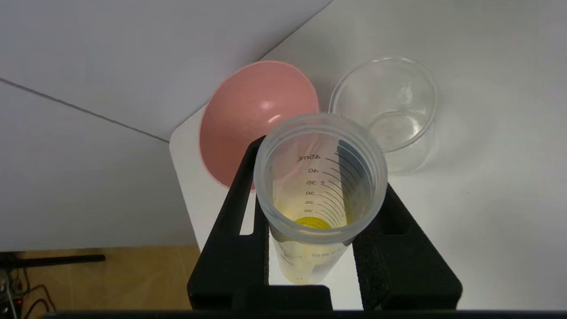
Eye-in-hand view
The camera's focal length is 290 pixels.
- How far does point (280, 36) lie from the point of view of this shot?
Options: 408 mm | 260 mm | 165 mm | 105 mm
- 408 mm
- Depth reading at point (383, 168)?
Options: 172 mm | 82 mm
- 82 mm
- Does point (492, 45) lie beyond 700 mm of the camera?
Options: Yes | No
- No
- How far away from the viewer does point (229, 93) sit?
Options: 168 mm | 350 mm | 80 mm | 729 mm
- 350 mm
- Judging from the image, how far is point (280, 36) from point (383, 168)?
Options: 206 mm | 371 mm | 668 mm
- 371 mm
